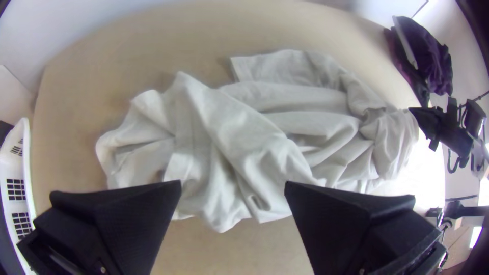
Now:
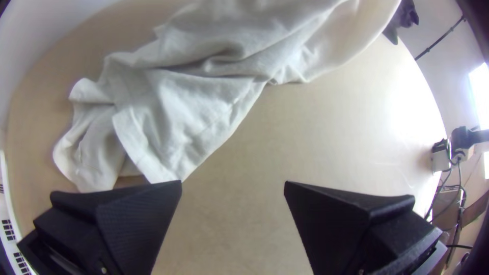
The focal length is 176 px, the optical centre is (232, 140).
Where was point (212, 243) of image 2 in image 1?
[247, 260]
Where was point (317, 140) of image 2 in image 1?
hidden
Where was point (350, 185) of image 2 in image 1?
hidden
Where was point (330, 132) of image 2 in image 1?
hidden
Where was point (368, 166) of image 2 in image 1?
hidden
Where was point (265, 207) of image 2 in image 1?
[291, 240]
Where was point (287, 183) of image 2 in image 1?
on the gripper
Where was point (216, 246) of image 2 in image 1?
[249, 263]
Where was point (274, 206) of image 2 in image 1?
[297, 241]
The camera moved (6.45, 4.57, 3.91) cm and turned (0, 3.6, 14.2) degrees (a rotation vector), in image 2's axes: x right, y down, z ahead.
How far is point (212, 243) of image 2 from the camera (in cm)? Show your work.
In image 1: (247, 260)
Lens distortion: too large to triangulate
Depth ≈ 15.4 cm
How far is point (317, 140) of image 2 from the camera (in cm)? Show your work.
In image 1: hidden, so can't triangulate
Depth ≈ 18.9 cm
